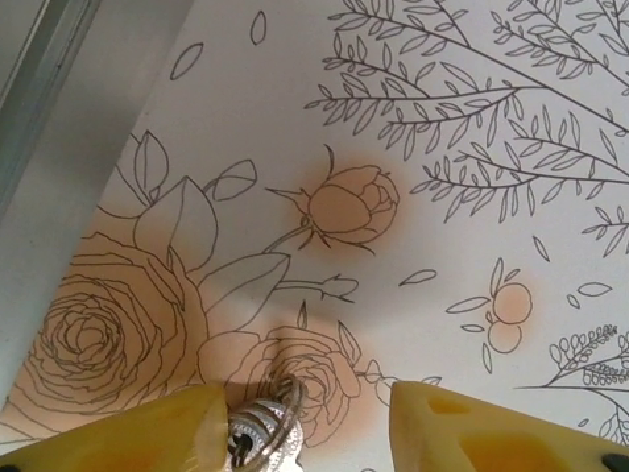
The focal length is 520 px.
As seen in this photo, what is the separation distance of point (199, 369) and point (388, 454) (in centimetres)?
4.6

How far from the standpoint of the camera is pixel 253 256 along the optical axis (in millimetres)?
103

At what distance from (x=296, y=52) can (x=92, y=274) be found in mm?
58

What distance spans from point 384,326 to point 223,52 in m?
0.065

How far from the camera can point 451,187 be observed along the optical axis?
11.2 cm

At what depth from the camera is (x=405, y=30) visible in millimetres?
105

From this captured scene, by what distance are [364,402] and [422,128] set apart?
0.197 feet

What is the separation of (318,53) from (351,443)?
0.083 m

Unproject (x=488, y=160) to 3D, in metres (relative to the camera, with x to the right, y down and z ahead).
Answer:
(0.038, -0.017, 0.113)

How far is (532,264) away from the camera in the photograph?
11.9cm

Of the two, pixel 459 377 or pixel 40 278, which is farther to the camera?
pixel 459 377

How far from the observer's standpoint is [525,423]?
0.074 metres

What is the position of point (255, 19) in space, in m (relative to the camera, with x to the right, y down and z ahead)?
(-0.012, -0.042, 0.098)

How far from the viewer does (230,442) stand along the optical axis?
0.105 metres

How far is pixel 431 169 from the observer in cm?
11.0

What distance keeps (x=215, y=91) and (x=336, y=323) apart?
0.053 m

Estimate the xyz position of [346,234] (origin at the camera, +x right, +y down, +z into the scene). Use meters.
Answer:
(0.007, 0.000, 0.107)

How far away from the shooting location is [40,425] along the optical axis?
0.317ft

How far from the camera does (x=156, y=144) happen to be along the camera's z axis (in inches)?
3.78

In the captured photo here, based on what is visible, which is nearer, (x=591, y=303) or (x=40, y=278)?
(x=40, y=278)
